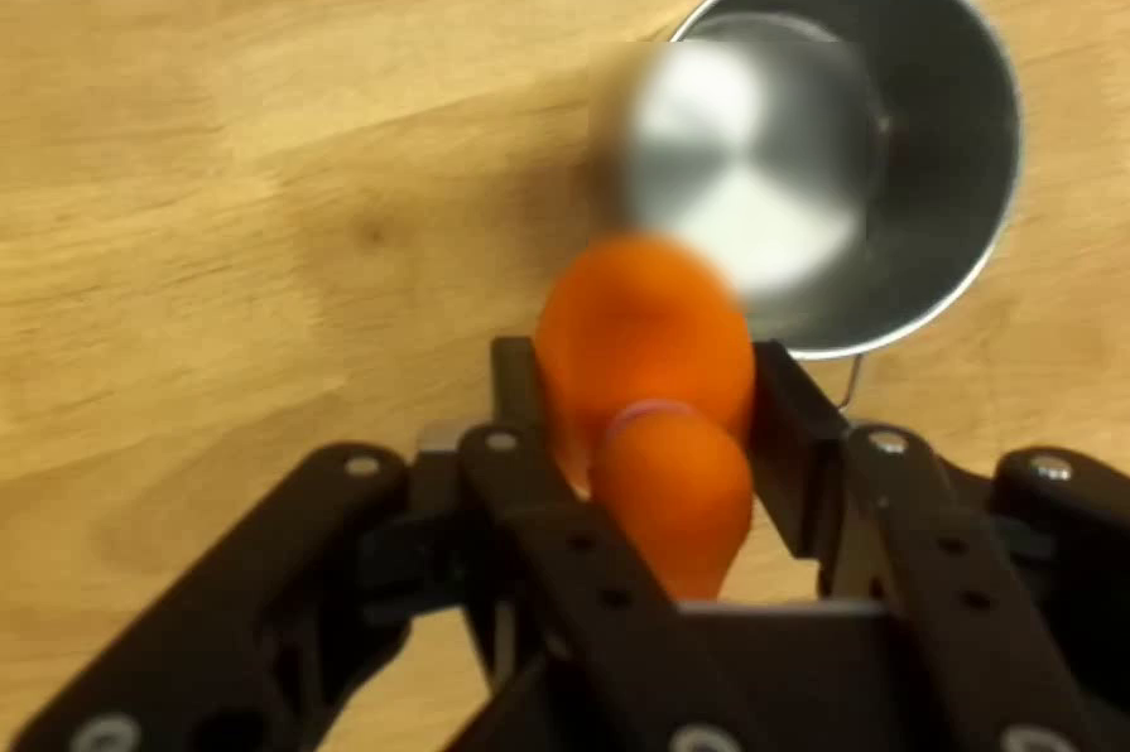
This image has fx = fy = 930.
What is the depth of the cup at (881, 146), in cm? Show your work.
True size ≈ 10.2 cm
Opposite edges: (688, 17), (1002, 227)
Apparent size = √((1002 - 688)² + (227 - 17)²) = 378 px
Depth = focal length × true size / apparent size = 930 × 10.2 / 378 = 25.1 cm
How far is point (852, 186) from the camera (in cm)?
28.2
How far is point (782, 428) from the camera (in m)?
0.145
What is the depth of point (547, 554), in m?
0.094
